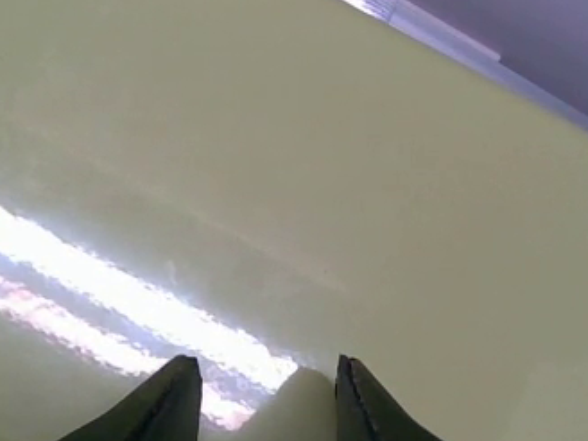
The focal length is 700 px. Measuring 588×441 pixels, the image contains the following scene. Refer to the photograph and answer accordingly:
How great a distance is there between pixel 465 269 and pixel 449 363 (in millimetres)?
23

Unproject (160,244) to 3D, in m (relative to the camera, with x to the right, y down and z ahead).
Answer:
(-0.029, 0.005, 0.155)

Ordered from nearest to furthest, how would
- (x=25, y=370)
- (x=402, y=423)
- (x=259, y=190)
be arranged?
1. (x=402, y=423)
2. (x=25, y=370)
3. (x=259, y=190)

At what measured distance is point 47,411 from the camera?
141mm

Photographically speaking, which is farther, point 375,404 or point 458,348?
point 458,348

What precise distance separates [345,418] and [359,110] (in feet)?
0.259

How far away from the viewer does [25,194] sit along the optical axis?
0.498 feet

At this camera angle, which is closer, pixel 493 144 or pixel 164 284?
pixel 164 284

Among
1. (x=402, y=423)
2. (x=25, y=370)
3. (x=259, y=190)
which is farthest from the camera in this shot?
(x=259, y=190)

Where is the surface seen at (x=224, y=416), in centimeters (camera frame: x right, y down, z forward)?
(-1.5, 4.2, 14.9)

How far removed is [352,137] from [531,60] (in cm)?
31.4

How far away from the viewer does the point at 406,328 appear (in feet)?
0.532

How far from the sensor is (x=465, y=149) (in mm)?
179

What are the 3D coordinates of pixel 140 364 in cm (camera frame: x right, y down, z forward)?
(-3.3, 3.1, 14.8)

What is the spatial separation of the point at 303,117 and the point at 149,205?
0.043m

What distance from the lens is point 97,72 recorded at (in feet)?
0.532

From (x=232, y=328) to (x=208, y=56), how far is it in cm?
6.4

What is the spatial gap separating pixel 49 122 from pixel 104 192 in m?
0.020

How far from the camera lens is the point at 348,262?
6.43 inches

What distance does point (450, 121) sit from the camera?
181mm

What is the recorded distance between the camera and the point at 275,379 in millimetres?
153

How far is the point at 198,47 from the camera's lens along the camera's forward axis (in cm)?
17.0

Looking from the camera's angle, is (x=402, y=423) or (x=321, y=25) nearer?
(x=402, y=423)
